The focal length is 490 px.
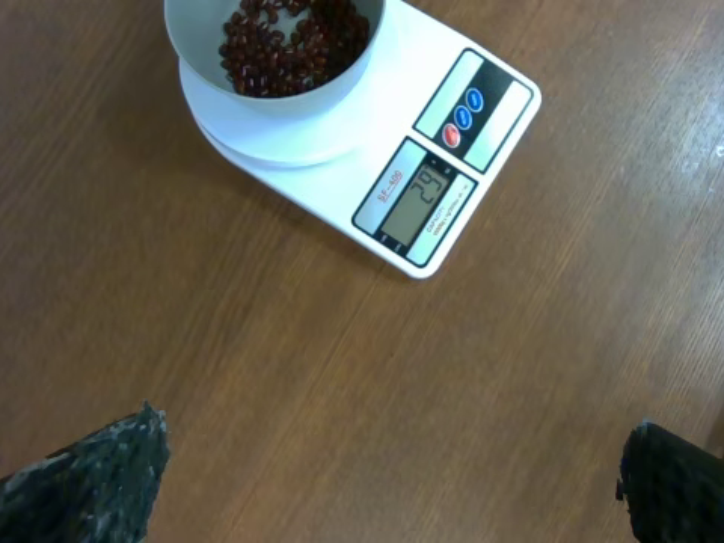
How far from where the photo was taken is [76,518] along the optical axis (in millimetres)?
73

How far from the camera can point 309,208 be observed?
1.025ft

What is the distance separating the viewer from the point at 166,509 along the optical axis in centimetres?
31.9

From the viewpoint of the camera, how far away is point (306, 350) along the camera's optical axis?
0.32 metres

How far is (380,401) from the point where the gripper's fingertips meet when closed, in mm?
225

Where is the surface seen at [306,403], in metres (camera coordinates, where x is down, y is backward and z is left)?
(0.085, -0.319, 0.035)

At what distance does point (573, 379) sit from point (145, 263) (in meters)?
0.29

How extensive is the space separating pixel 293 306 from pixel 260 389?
0.06 metres

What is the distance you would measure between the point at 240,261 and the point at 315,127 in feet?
0.34

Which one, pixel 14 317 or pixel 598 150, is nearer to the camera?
pixel 598 150

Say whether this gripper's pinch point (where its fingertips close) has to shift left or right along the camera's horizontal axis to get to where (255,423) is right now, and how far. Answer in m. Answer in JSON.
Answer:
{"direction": "left", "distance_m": 0.075}

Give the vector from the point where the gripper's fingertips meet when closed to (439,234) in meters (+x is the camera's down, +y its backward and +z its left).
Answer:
(-0.057, -0.214, -0.043)

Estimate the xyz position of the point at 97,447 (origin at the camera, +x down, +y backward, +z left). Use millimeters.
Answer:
(27, -79, 41)

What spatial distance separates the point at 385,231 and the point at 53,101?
263 mm

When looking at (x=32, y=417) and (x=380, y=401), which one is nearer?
(x=380, y=401)

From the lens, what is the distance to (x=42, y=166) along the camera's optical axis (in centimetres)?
36.3

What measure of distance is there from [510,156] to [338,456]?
0.749 feet

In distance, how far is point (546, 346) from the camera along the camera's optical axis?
1.011 feet

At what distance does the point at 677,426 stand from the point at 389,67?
0.29 m

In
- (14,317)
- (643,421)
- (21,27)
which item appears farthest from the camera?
(21,27)

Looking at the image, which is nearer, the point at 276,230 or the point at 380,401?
the point at 380,401

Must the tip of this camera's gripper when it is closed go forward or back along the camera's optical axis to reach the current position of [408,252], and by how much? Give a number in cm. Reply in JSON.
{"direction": "forward", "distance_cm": 21.3}

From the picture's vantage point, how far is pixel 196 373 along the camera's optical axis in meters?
0.33

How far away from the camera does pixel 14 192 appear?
1.188 ft

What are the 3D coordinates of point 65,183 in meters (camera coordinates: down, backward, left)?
(-0.062, -0.359, 0.207)

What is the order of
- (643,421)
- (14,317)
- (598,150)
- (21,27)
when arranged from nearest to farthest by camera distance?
1. (643,421)
2. (598,150)
3. (14,317)
4. (21,27)

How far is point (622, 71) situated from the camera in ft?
1.08
